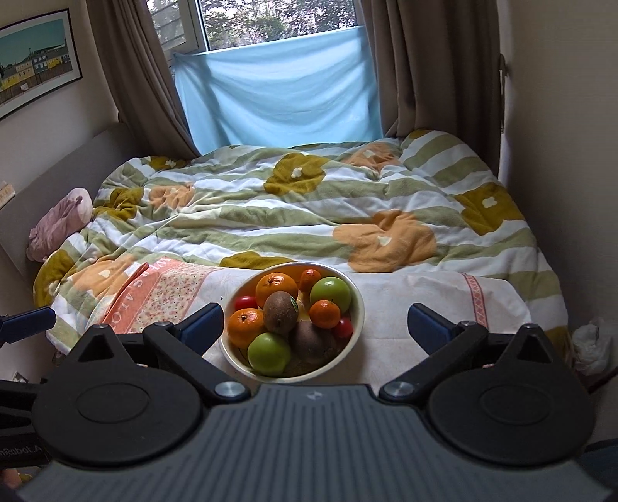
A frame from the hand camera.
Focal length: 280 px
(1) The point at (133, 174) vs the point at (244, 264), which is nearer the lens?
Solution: Of the point at (133, 174) and the point at (244, 264), the lower depth value goes to the point at (244, 264).
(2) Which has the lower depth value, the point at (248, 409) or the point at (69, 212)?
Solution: Between the point at (248, 409) and the point at (69, 212), the one closer to the camera is the point at (248, 409).
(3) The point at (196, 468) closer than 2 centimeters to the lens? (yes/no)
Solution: no
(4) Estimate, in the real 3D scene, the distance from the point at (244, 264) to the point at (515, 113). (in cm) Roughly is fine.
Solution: Measured point to point, the point at (244, 264) and the point at (515, 113) are 126 centimeters apart.
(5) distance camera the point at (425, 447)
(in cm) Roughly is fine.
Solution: The distance between the lens and the point at (425, 447) is 4 centimeters.
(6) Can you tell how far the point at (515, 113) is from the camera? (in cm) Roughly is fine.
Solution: The distance between the camera and the point at (515, 113) comes out to 95 centimeters.
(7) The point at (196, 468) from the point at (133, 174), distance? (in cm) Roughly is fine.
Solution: In the real scene, the point at (196, 468) and the point at (133, 174) are separated by 162 centimeters, point to point.
